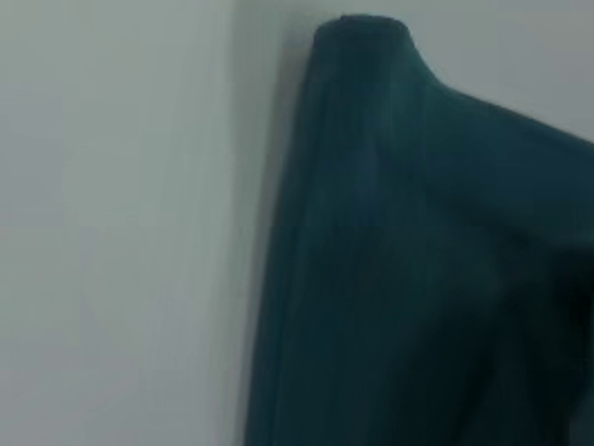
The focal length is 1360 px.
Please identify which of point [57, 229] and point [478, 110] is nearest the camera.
point [57, 229]
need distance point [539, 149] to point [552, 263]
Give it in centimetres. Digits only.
4.4
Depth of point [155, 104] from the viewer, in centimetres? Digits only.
22.3
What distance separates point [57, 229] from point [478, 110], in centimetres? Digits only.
9.0
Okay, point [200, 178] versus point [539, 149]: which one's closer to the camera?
point [200, 178]
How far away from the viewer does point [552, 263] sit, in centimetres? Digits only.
22.7
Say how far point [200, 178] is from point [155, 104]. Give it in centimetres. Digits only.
1.4
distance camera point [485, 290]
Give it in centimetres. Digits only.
24.4
